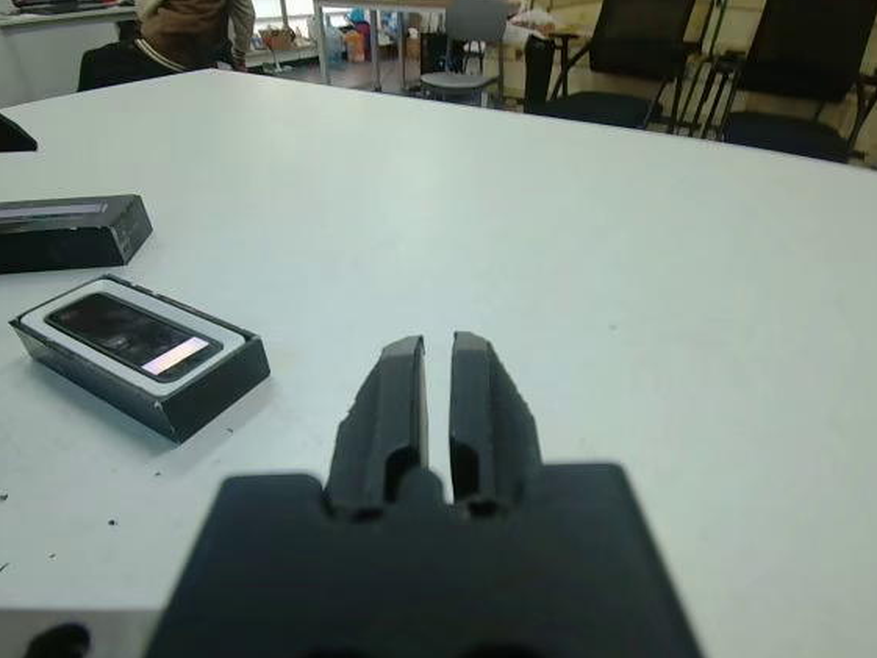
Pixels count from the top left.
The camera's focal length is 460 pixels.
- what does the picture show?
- A dark gripper points out over a white tabletop with a boxed phone and another dark box on the left, with chairs and a person in the background.
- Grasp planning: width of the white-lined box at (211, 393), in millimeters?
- 56 mm
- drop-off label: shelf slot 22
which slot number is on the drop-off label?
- slot 22
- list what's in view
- gripper, white table, phone in a box, dark box, chairs, person
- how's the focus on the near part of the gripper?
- The closest part of the gripper is blurry.
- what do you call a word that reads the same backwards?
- a palindrome
